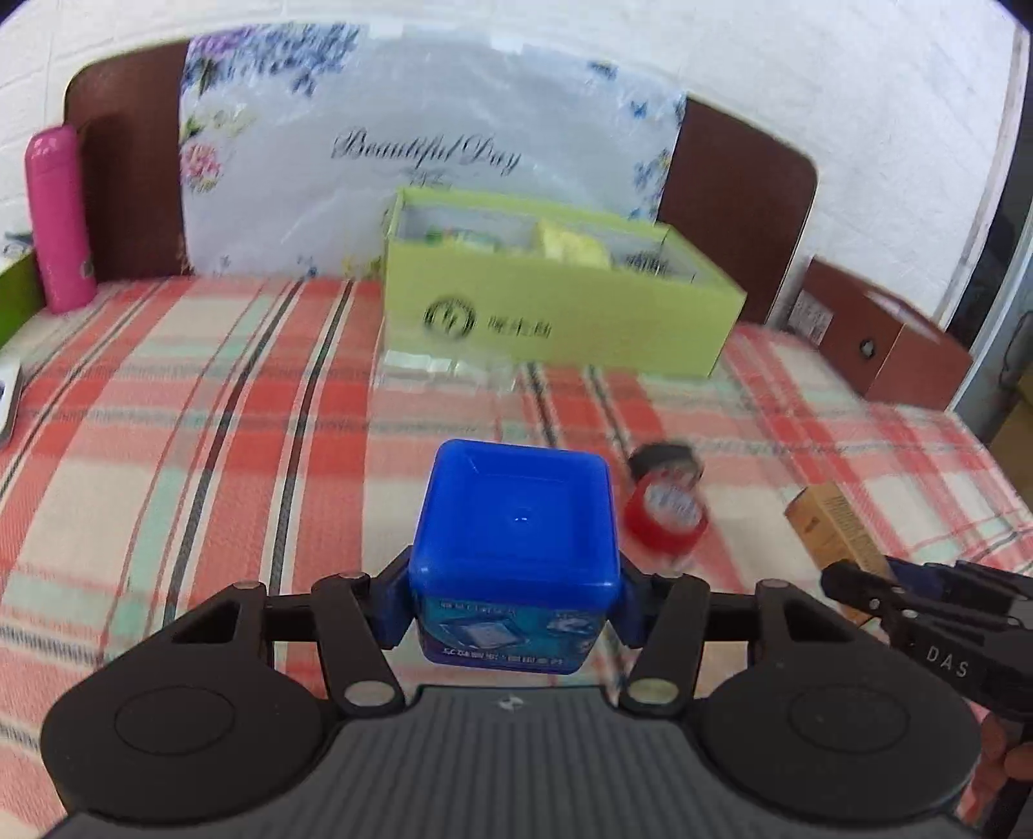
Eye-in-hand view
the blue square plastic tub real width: 1.9 inches
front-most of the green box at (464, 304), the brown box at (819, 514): the brown box
